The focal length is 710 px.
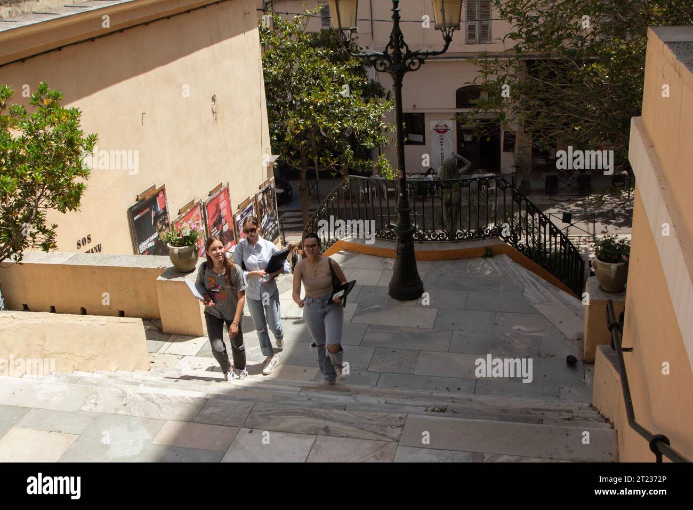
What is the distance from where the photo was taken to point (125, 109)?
11.3 m

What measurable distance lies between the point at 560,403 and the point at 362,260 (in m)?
5.19

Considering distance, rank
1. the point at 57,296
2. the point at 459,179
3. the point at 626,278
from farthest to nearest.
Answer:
the point at 459,179, the point at 57,296, the point at 626,278

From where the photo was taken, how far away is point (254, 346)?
8336 mm

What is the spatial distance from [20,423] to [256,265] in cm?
274

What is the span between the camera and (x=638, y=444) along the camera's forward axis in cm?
427

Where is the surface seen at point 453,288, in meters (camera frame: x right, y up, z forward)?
(1.49, -0.47, 9.89)

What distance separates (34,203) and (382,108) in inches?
534

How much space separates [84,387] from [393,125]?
61.0ft

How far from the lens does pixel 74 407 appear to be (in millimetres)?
5551

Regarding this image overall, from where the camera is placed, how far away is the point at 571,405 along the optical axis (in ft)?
21.0

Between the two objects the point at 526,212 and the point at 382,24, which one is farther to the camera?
the point at 382,24

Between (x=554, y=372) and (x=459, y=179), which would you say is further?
(x=459, y=179)

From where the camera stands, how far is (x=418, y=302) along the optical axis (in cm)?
948

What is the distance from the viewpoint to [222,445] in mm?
5062

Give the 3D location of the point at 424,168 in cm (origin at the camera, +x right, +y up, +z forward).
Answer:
(295, 327, 2700)

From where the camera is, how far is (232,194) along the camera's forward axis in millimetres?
16141

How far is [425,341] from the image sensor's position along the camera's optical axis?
27.4 ft

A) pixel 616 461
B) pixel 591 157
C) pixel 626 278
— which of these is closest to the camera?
pixel 616 461

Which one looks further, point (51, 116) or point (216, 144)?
point (216, 144)

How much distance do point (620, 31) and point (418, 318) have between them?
5293 mm

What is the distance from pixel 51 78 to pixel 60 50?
0.46m

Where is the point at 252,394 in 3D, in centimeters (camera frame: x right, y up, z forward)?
(-83, -124, 634)
